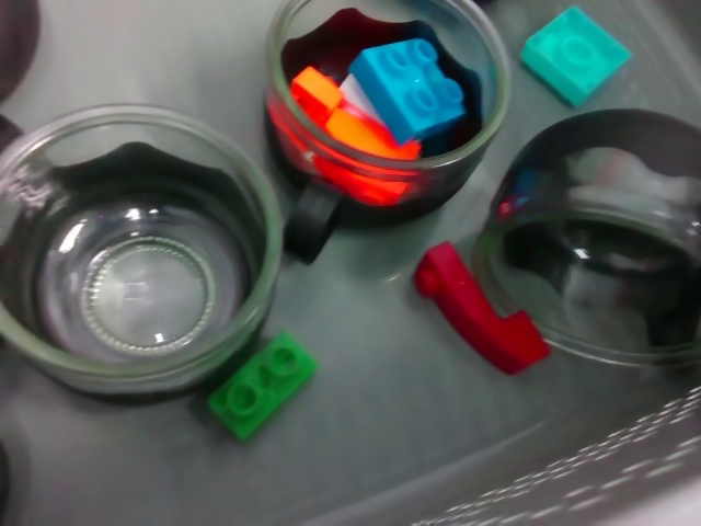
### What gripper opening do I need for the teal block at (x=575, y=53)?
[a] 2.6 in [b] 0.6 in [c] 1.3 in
c

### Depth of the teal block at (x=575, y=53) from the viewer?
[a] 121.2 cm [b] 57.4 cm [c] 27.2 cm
c

